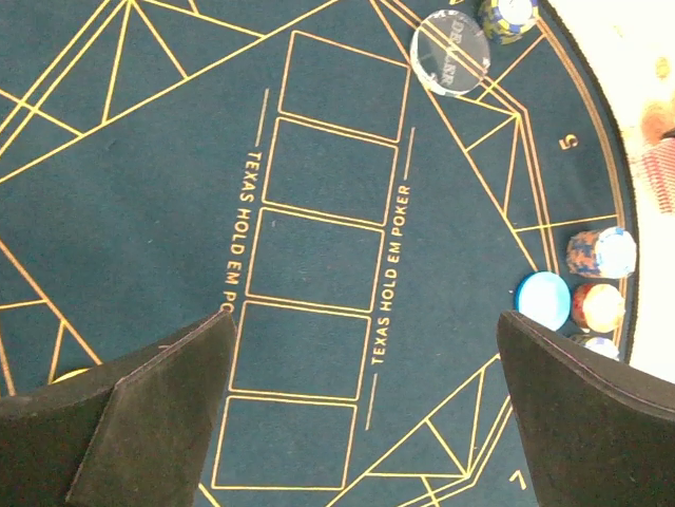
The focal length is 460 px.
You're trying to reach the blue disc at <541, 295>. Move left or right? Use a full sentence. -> With the gripper as reference, the blue disc at <541, 295> sits to the right.
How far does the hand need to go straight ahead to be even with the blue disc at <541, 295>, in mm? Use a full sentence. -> Along the gripper's pointing direction, the blue disc at <541, 295> lies ahead of the fingertips by 131 millimeters.
